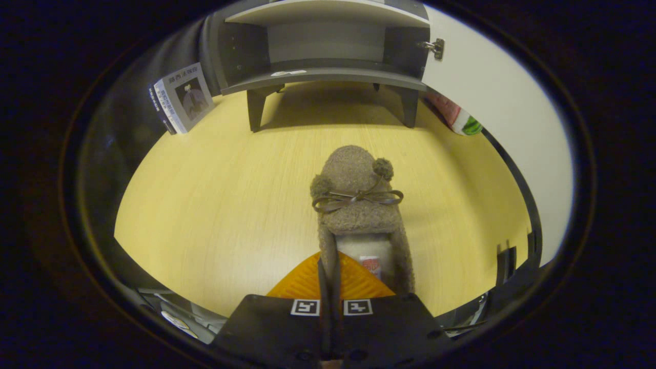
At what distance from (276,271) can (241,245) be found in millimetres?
61

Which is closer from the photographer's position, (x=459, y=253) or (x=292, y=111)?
(x=459, y=253)

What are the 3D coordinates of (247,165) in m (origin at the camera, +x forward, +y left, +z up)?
(0.253, 0.141, 0.049)

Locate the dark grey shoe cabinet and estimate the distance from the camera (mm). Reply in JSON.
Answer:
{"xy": [328, 77], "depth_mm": 195}

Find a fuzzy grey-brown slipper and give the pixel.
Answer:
[355,200]

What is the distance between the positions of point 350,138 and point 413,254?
242 mm

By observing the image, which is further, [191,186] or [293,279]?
[191,186]

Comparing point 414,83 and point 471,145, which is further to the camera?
point 471,145

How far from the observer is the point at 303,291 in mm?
83

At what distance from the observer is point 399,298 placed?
64mm

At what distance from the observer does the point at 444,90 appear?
0.167m

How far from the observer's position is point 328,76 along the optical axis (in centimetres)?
19.4

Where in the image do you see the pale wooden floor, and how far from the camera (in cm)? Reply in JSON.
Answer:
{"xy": [215, 194], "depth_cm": 22.2}

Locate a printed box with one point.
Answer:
[182, 98]

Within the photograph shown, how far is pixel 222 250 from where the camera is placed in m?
0.177

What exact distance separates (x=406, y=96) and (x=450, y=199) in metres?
0.253

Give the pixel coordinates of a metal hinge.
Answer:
(434,47)

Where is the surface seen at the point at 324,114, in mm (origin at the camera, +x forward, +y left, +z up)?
(331, 18, 193)

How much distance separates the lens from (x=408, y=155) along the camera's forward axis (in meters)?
0.276

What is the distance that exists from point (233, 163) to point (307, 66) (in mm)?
245

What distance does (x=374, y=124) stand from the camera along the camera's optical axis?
12.57 inches

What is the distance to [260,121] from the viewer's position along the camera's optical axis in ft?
0.957
